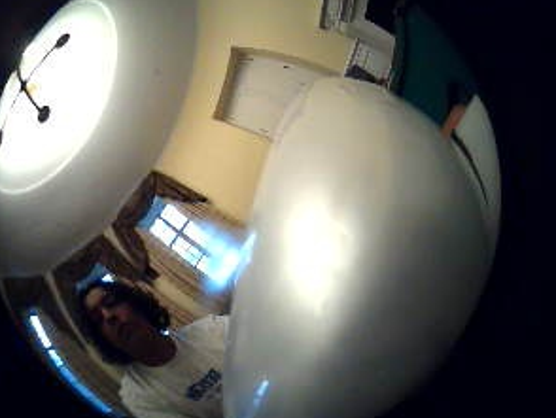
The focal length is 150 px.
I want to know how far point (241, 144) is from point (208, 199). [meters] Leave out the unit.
1.101

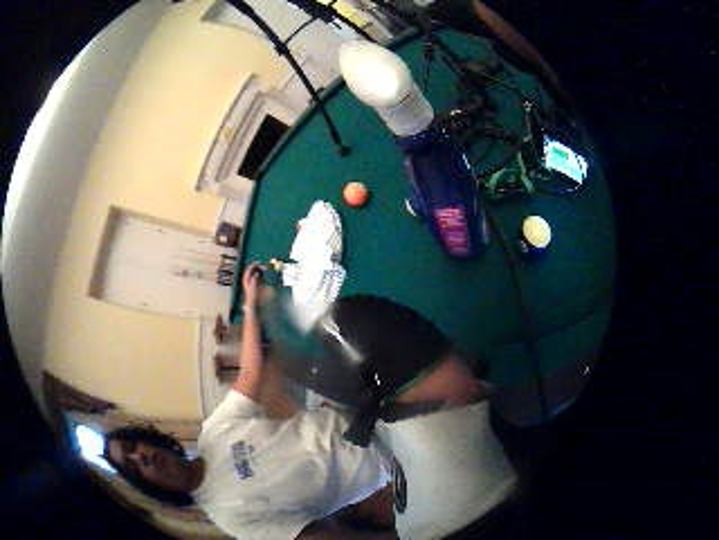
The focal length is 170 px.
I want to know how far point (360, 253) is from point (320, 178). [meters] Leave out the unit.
0.376

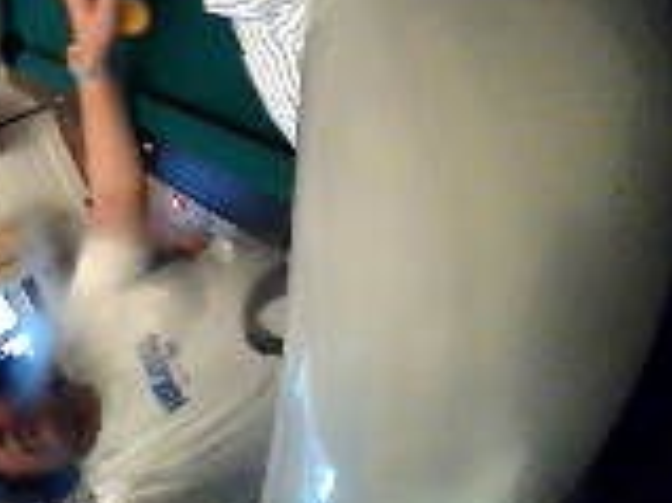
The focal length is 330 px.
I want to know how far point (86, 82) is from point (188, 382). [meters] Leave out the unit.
0.473

